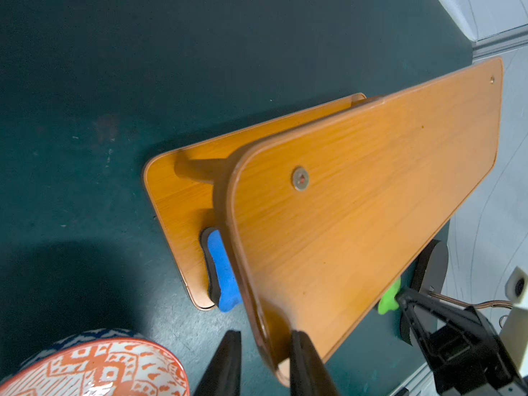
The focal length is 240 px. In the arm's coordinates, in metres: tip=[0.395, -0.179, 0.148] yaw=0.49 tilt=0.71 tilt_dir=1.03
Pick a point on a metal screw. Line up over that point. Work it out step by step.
Metal screw: pixel (300, 176)
Spot straight below the gripper: (267, 346)
Gap right in the picture ≈ 0.011 m
Gap up in the picture ≈ 0.062 m
Picture right, in the arm's axes = (cos(yaw), sin(yaw)) = (cos(0.49), sin(0.49)) = (0.882, 0.471)
Picture up, in the arm's axes = (-sin(yaw), cos(yaw)) = (-0.471, 0.882)
Move = gap right × picture right + gap up × picture up = 0.011 × (0.882, 0.471) + 0.062 × (-0.471, 0.882) = (-0.019, 0.060) m
New position = tip + move = (0.395, -0.179) + (-0.019, 0.060) = (0.376, -0.119) m
Distance to move = √((-0.019)² + 0.060²) = 0.063 m
Lined up already (within 0.02 m)? 0.063 ≥ 0.02, so no
